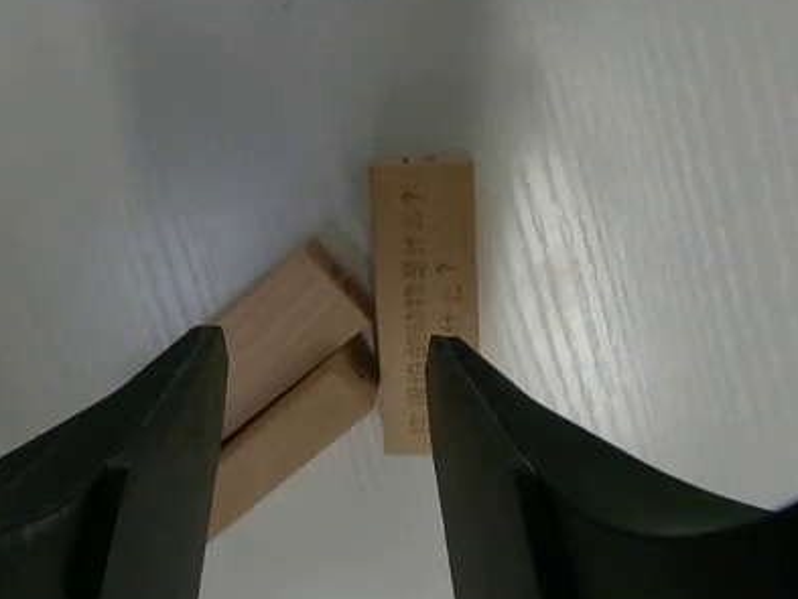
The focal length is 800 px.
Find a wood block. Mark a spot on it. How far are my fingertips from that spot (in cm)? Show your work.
Where the fingertips would meet: at (318, 357), depth ≈ 14.9 cm
Wood block: at (425, 195), depth ≈ 18.5 cm
Ahead = object depth - fingertip depth = 18.5 - 14.9 = 3.6 cm
Right of the fingertips ≈ 2.4 cm
Down from the fingertips ≈ -3.2 cm
Straight-line distance = √(ahead² + right² + down²) = √(3.6² + 2.4² + (-3.2)²) = 5.4 cm
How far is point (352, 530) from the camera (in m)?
0.225
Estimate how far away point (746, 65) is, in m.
0.181
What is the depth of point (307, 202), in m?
0.202
